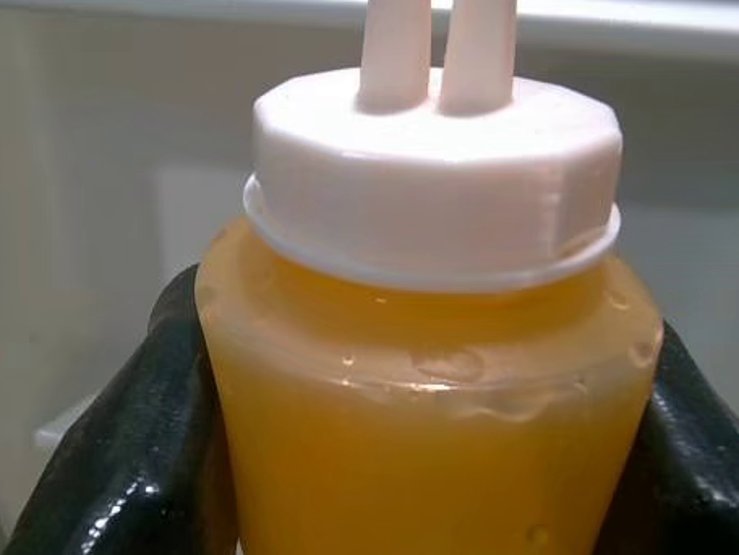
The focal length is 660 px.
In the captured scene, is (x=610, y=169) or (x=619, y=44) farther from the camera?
(x=619, y=44)

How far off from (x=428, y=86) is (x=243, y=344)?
3.0 centimetres

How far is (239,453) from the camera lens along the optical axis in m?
0.066

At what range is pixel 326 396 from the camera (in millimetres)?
56

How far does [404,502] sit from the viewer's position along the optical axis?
5.9 centimetres

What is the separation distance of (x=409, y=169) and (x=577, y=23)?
151mm

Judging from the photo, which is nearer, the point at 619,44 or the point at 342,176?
the point at 342,176

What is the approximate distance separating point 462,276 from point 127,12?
175 millimetres

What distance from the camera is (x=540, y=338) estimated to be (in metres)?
0.059

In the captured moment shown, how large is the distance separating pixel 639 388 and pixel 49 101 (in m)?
0.268

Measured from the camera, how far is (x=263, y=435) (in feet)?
0.203

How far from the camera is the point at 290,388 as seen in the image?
0.058 m

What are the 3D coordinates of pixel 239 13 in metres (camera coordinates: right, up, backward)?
(-0.039, 0.078, -0.188)

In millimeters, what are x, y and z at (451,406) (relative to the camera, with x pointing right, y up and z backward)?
(7, -11, -55)

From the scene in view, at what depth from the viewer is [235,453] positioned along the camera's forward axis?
6.6cm

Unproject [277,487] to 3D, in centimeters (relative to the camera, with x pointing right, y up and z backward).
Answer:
(-0.9, -2.0, -6.4)

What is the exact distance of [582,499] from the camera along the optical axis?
6.3cm

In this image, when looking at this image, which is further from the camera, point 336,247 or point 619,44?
point 619,44

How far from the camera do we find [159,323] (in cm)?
7.0

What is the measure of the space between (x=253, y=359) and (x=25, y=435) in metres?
0.291
